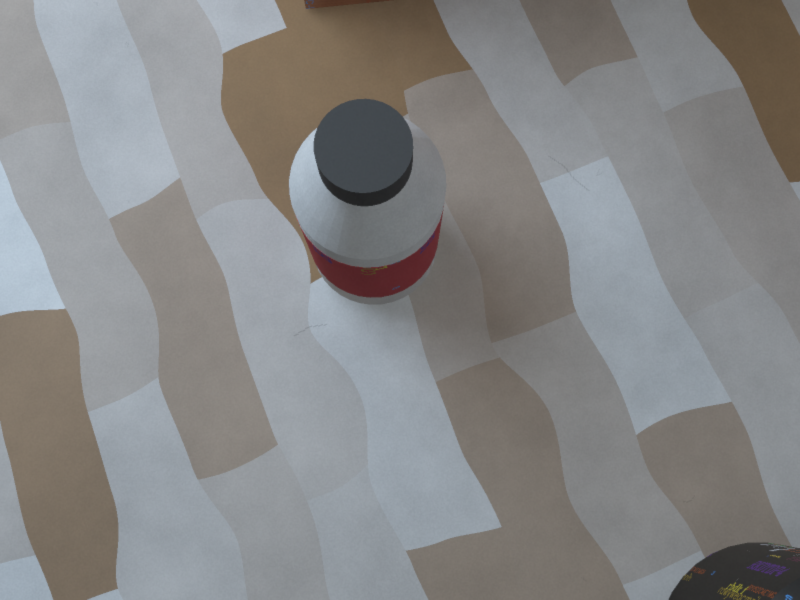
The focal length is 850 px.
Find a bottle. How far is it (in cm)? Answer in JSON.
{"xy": [369, 201], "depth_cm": 26.0}
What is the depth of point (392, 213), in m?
0.271
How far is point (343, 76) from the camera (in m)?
0.379
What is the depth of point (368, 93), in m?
0.378
